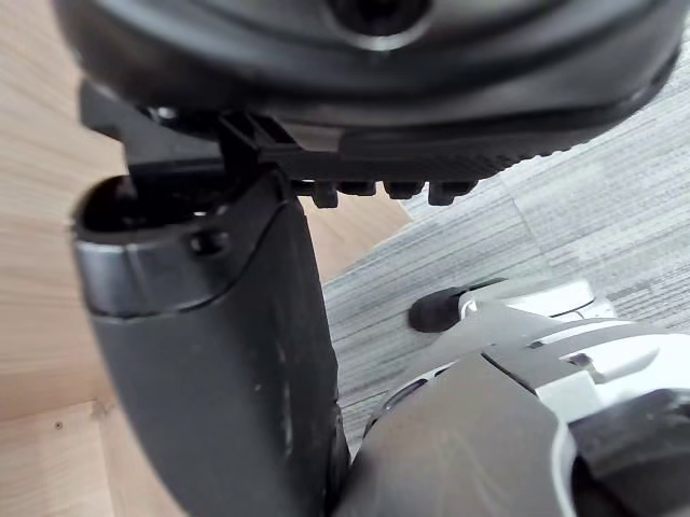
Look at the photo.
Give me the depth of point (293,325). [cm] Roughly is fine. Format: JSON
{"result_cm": 7}
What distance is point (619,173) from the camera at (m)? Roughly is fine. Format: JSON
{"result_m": 0.48}
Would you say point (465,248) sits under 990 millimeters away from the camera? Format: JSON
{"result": true}
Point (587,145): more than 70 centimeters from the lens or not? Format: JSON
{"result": false}
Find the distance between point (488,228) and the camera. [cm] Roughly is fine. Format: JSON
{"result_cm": 52}
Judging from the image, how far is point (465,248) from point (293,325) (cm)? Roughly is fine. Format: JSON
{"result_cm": 50}
